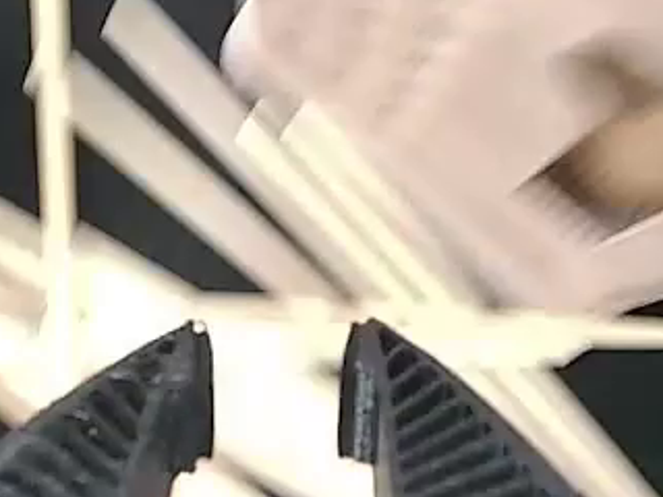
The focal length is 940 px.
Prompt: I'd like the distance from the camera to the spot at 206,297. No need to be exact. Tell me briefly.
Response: The spot at 206,297 sits 26 cm from the camera.

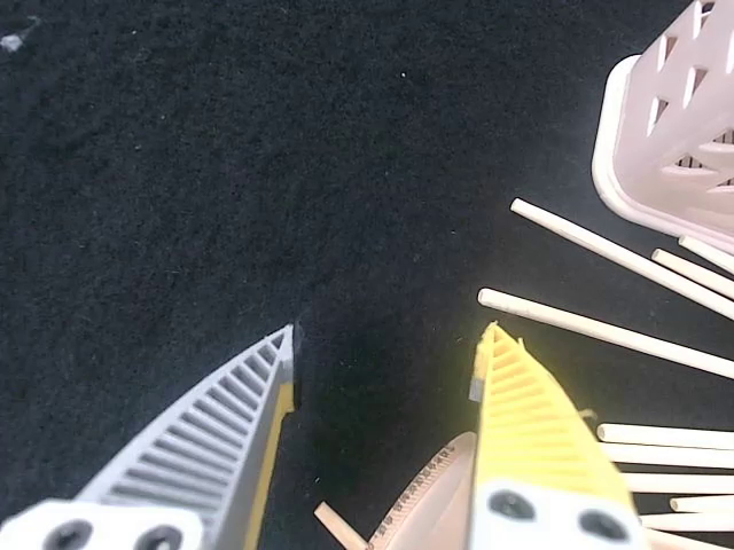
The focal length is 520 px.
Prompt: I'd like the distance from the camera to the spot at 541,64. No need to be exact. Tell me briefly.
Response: The spot at 541,64 sits 21 cm from the camera.

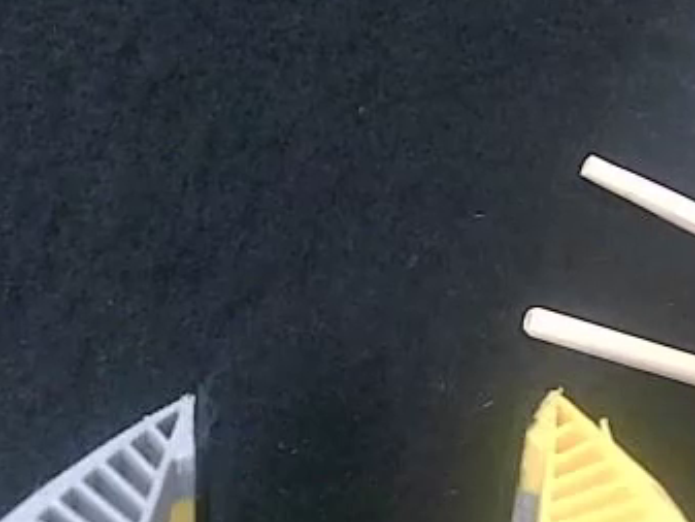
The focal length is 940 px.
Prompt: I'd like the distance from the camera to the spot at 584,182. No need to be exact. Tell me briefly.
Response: The spot at 584,182 sits 19 cm from the camera.

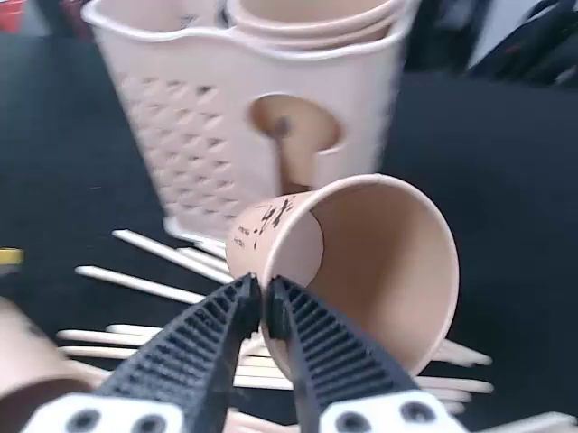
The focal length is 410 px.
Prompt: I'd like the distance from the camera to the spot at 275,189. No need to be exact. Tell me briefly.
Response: The spot at 275,189 sits 24 cm from the camera.

